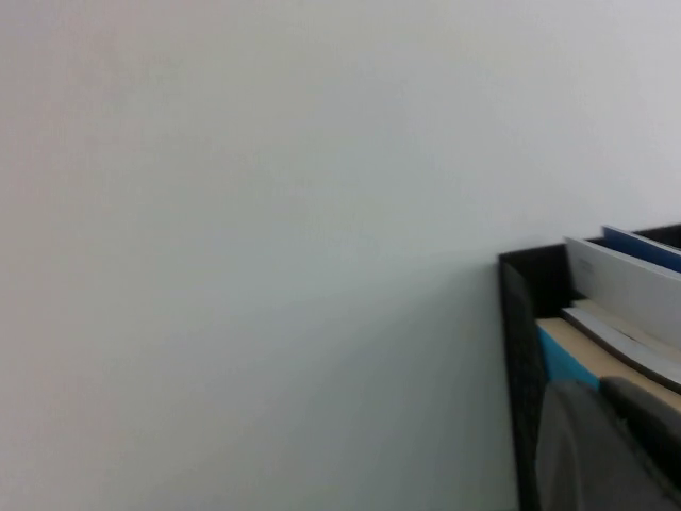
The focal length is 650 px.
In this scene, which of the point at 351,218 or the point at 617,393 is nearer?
the point at 617,393

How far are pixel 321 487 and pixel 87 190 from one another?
33.0cm

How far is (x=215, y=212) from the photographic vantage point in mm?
556

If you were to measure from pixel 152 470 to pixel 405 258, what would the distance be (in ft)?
0.956

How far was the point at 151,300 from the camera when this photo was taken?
0.559 meters

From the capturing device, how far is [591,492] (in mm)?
79

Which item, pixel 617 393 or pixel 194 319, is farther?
pixel 194 319

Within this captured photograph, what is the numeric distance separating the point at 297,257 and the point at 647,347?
28.2cm

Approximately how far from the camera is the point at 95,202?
549 millimetres

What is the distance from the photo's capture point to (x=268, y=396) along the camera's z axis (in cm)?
57.4

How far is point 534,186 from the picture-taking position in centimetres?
56.8

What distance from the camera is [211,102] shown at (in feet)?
1.807

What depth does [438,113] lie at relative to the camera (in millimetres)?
558

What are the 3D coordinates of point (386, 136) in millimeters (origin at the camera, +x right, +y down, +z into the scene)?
(38, -108, 559)

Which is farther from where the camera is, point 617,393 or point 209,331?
point 209,331

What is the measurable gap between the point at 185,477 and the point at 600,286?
0.388 metres

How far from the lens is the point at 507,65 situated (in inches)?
21.88

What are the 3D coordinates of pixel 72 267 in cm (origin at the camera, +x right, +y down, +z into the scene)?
(-22.8, 0.5, 55.2)

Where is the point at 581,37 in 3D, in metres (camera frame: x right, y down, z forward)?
(0.203, -0.190, 0.554)

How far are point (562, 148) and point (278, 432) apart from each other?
35.3 cm

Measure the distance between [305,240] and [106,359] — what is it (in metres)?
0.200
